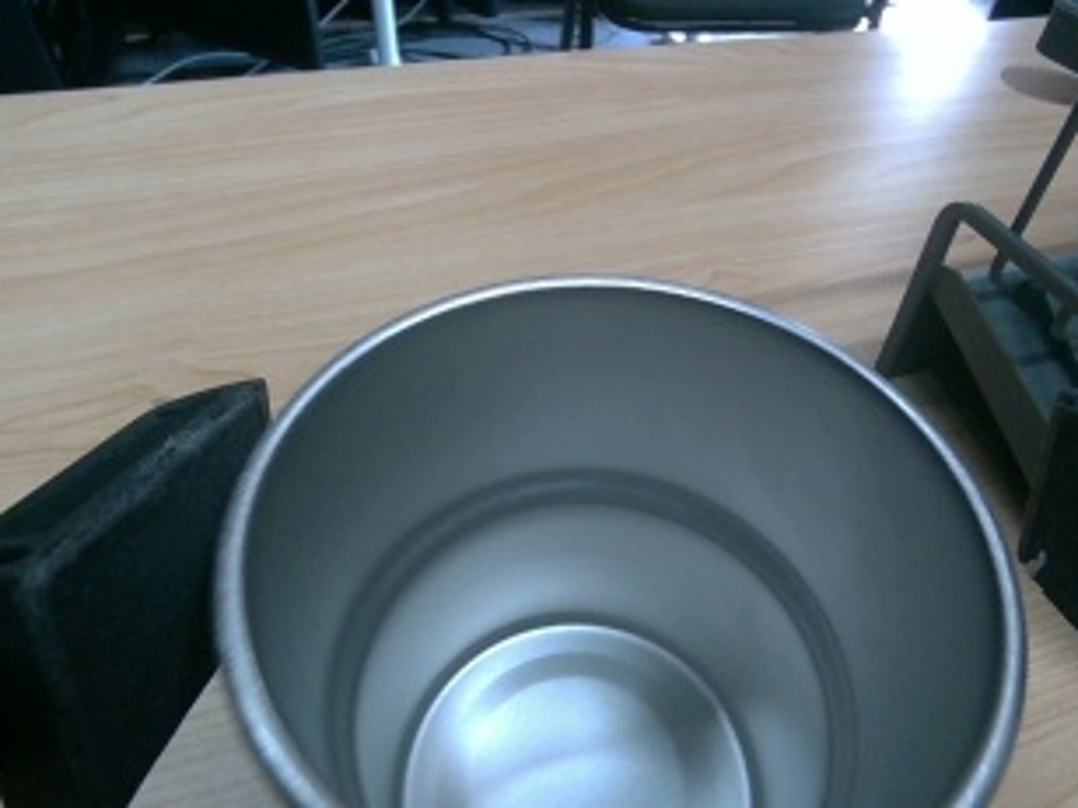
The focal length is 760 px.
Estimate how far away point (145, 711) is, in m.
0.062
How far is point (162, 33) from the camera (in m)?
1.741
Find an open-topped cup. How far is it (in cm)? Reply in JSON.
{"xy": [610, 599], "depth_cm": 12.9}
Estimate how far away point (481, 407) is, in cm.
10.9
